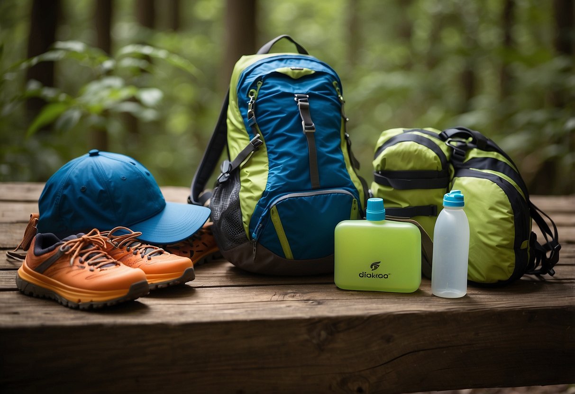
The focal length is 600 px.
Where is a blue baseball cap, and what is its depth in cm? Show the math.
Position in the image: (113, 201)
Endpoints: (44, 187), (206, 218)
Apparent size = sqrt((206 - 44)**2 + (218 - 187)**2) = 165 px
Physical size ~ 30.5 cm
Depth = focal length * physical size / apparent size = 600 * 30.5 / 165 = 110.9 cm
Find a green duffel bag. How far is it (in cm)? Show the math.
Position in the image: (482, 189)
Endpoints: (383, 132), (552, 267)
Apparent size = sqrt((552 - 383)**2 + (267 - 132)**2) = 216 px
Physical size ~ 40.8 cm
Depth = focal length * physical size / apparent size = 600 * 40.8 / 216 = 113.3 cm
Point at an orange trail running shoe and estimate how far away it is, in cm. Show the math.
Position in the image: (77, 272)
Endpoints: (24, 262), (148, 287)
Apparent size = sqrt((148 - 24)**2 + (287 - 262)**2) = 126 px
Physical size ~ 20.8 cm
Depth = focal length * physical size / apparent size = 600 * 20.8 / 126 = 99.0 cm
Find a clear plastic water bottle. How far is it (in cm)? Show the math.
Position in the image: (451, 248)
Endpoints: (447, 297), (454, 190)
Apparent size = sqrt((454 - 447)**2 + (297 - 190)**2) = 107 px
Physical size ~ 18.5 cm
Depth = focal length * physical size / apparent size = 600 * 18.5 / 107 = 103.7 cm
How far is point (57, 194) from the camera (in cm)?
108.4
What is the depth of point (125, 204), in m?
1.121
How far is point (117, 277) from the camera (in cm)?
95.3
